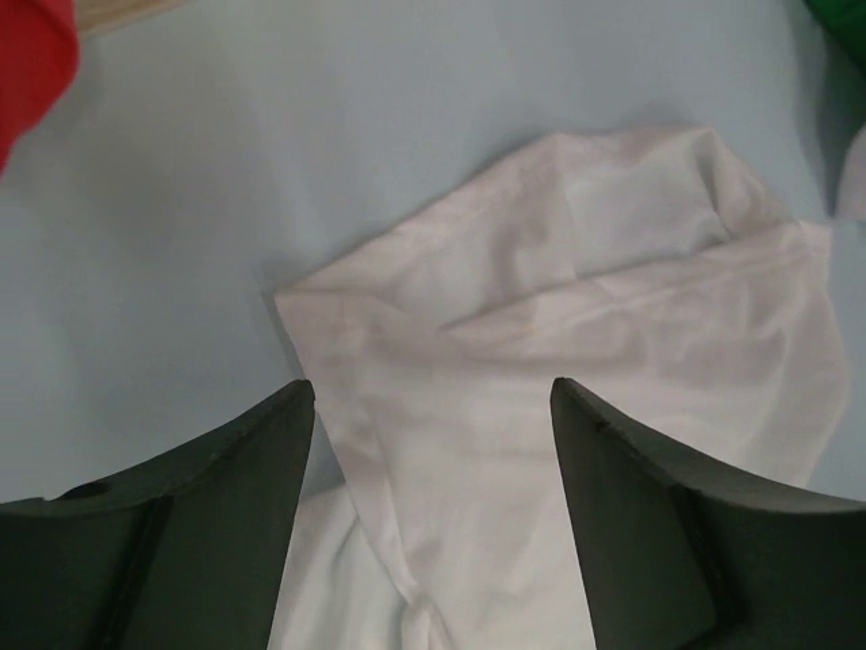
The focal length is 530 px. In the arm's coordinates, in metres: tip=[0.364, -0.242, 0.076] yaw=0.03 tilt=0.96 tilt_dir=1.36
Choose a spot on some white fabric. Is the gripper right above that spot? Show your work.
White fabric: at (629, 264)
Going straight down, the gripper lands at: (383, 381)
Gap right in the image ≈ 0.127 m
Gap up in the image ≈ 0.053 m
Image right, in the arm's axes = (cos(yaw), sin(yaw)) = (cos(0.03), sin(0.03)) = (1.000, 0.030)
Image up, in the arm's axes = (-sin(yaw), cos(yaw)) = (-0.030, 1.000)
Move = gap right × image right + gap up × image up = 0.127 × (1.000, 0.030) + 0.053 × (-0.030, 1.000) = (0.125, 0.057) m
Target = tip + move = (0.364, -0.242) + (0.125, 0.057) = (0.489, -0.185) m
Length of the move = √(0.125² + 0.057²) = 0.137 m
Lined up (within 0.02 m)? 0.137 ≥ 0.02, so no
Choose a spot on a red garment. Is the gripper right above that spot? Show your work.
Red garment: at (37, 27)
Going straight down, the gripper lands at: (383, 381)
Gap right in the image ≈ -0.100 m
Gap up in the image ≈ 0.094 m
Image right, in the arm's axes = (cos(yaw), sin(yaw)) = (cos(0.03), sin(0.03)) = (1.000, 0.030)
Image up, in the arm's axes = (-sin(yaw), cos(yaw)) = (-0.030, 1.000)
Move = gap right × image right + gap up × image up = -0.100 × (1.000, 0.030) + 0.094 × (-0.030, 1.000) = (-0.103, 0.091) m
Target = tip + move = (0.364, -0.242) + (-0.103, 0.091) = (0.261, -0.151) m
Length of the move = √((-0.103)² + 0.091²) = 0.137 m
Lined up (within 0.02 m)? 0.137 ≥ 0.02, so no
